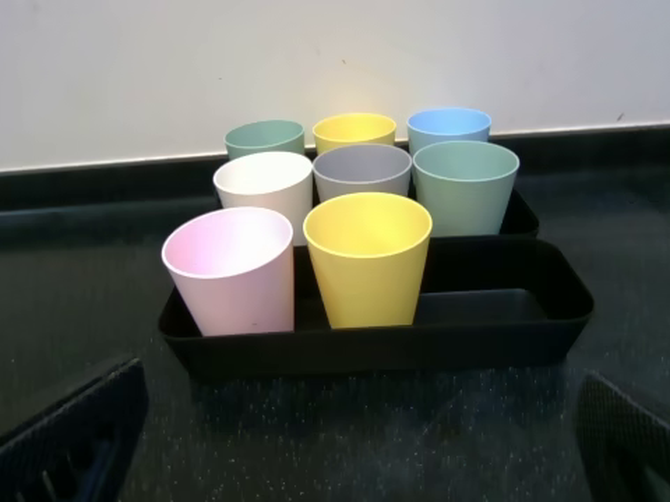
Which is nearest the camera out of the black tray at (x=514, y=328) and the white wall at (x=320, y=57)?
Of the black tray at (x=514, y=328) and the white wall at (x=320, y=57), the shallower in depth is the black tray.

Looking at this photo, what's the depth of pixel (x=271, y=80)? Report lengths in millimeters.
The estimated depth of pixel (x=271, y=80) from the camera is 447 mm.

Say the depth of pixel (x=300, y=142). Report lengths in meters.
From the lens, pixel (x=300, y=142) is about 0.402 m away.

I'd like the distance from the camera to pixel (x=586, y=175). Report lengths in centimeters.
Measured from the camera, pixel (x=586, y=175) is 47.5 cm away.

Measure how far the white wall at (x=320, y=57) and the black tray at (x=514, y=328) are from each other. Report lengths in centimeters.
The segment joining the white wall at (x=320, y=57) and the black tray at (x=514, y=328) has a length of 31.6 cm.

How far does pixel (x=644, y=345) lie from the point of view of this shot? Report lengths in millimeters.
Pixel (x=644, y=345) sits 286 mm from the camera.

